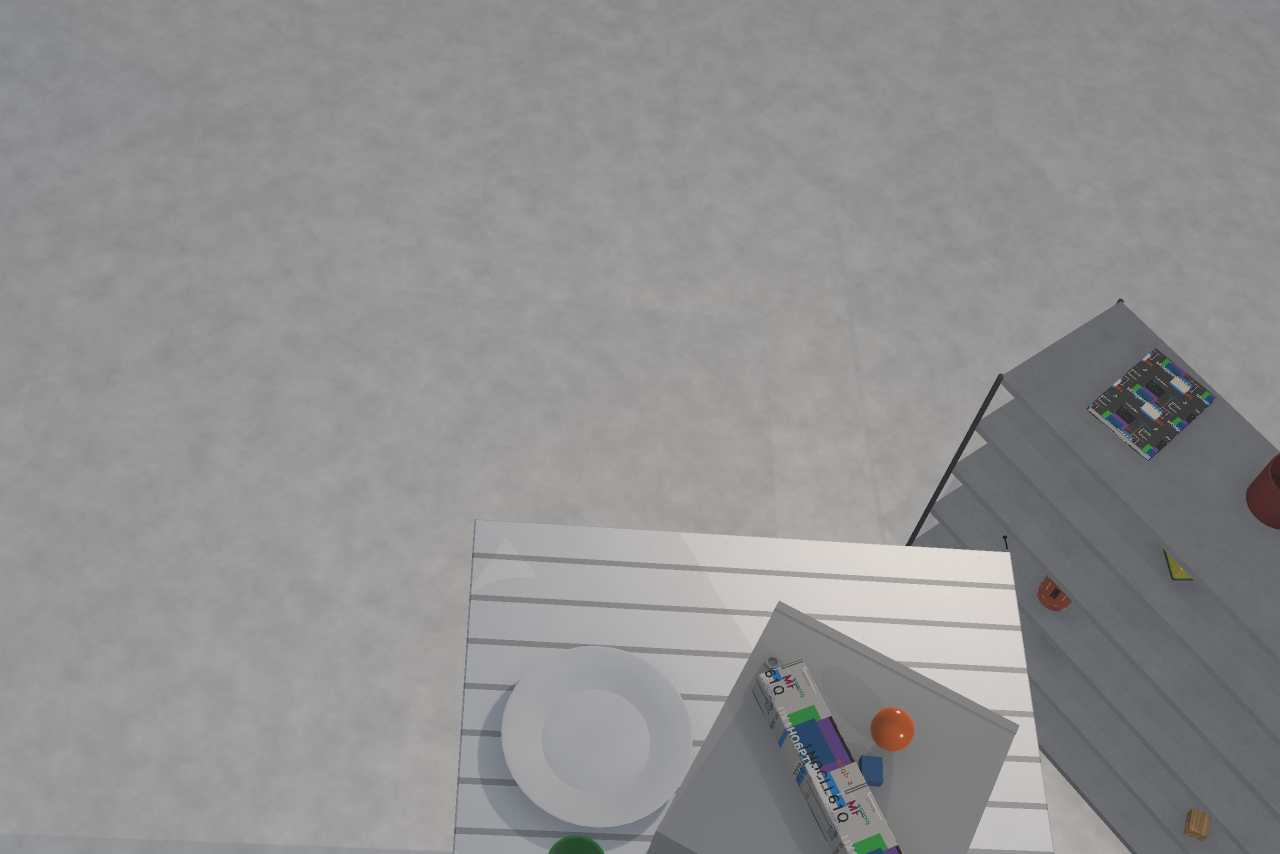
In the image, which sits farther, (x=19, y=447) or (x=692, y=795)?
(x=19, y=447)

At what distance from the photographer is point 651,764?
73.76 inches

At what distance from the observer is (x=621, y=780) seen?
6.104ft

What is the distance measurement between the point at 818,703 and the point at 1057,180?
8.168 ft

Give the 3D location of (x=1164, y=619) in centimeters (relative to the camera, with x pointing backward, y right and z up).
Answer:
(-239.1, 79.1, -29.0)

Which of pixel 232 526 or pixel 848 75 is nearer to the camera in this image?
pixel 232 526

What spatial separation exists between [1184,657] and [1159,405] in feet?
1.35

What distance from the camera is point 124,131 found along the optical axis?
3.37 metres

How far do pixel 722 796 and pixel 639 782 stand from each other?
47.5 centimetres

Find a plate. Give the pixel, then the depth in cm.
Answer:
(597, 736), 188.7 cm

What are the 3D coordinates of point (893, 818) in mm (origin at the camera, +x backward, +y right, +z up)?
(-1407, 225, -347)

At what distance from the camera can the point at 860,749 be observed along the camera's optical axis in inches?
56.67

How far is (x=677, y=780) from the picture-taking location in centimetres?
184.9

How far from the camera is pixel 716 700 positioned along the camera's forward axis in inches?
76.22

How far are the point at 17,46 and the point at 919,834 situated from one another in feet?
9.41

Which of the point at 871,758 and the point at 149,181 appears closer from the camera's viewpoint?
the point at 871,758

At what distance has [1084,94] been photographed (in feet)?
12.48

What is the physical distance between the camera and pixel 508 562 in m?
2.00
